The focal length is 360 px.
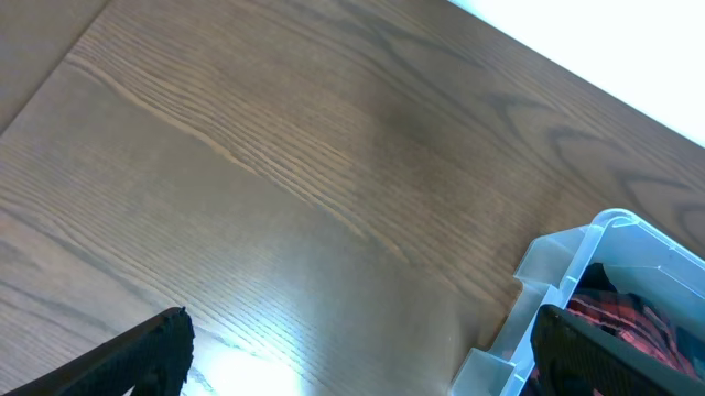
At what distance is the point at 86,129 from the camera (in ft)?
1.464

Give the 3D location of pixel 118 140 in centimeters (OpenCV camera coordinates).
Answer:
(-29.8, -7.4, 44.7)

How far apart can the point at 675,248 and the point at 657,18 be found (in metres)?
0.252

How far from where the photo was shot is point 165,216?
0.438 m

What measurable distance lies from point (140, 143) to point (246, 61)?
172 mm

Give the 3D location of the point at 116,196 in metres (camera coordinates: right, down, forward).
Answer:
(-0.294, -0.003, 0.437)

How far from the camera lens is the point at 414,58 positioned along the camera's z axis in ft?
1.618

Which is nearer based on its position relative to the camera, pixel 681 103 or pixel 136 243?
pixel 136 243

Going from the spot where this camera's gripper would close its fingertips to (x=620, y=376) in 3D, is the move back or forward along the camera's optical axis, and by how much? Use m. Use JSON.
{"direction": "back", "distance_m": 0.033}

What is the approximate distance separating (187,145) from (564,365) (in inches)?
18.40

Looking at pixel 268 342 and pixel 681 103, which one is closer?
pixel 268 342

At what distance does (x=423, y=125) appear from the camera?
0.479 metres

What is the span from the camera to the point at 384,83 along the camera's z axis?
1.589ft

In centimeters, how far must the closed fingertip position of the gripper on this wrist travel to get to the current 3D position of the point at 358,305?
35.6

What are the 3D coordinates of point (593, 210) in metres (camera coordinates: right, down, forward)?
(0.321, 0.016, 0.478)

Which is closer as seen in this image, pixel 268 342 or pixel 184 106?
pixel 268 342

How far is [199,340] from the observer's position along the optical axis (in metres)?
0.419

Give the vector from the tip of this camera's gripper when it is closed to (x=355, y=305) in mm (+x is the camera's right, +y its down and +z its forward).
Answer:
(1, 97, 343)

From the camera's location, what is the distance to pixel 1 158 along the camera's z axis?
0.433m

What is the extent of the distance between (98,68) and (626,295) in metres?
0.688

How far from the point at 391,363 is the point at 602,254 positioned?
0.923 feet

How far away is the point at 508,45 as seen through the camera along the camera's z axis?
0.506 m

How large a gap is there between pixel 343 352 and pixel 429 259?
0.509 feet

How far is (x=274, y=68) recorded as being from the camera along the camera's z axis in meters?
0.477

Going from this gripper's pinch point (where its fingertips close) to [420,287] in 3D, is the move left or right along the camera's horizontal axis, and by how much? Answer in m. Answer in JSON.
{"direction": "right", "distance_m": 0.082}
